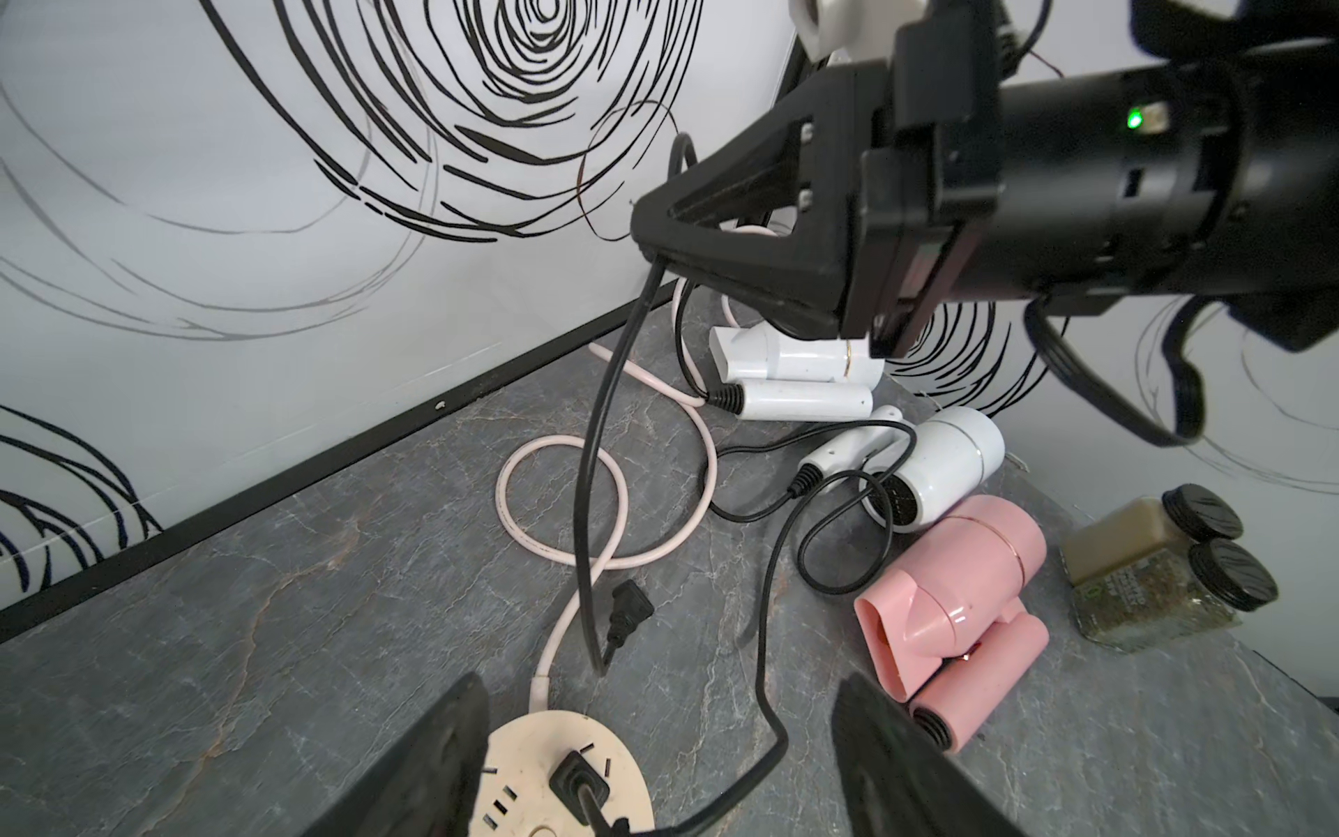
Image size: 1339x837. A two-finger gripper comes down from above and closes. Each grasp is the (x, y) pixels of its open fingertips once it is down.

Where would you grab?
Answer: [[560, 444], [626, 465]]

